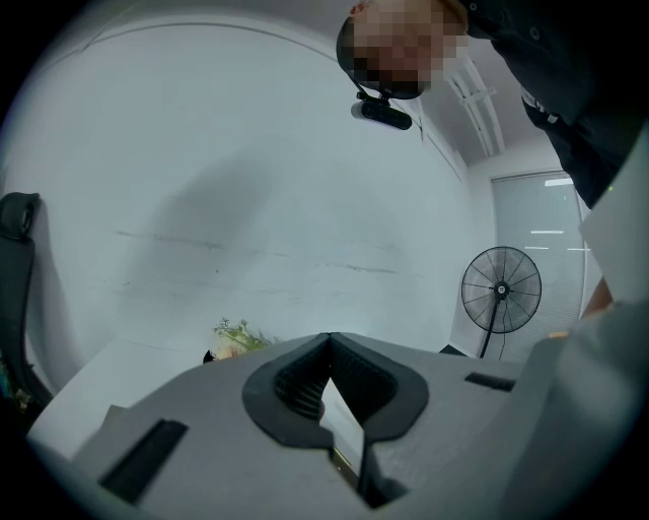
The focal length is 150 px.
Order the point at x=212, y=263 and the point at x=310, y=145 by distance to the camera: which is closest?
point at x=212, y=263
How far away from the viewer does the point at x=411, y=198 sit in cm? Number only.
75.0
Give the 3D distance separating the point at x=448, y=176 and the point at x=393, y=183. I need it in cm. Number only.
98.0
Pick the farther one: the point at x=393, y=183 or the point at x=225, y=199.
point at x=393, y=183
Check whether the distance from the camera to the point at x=448, y=176 exceeds 52 cm.
Yes
Say the depth of the point at x=283, y=321. I need it in cm. Number only.
44.7
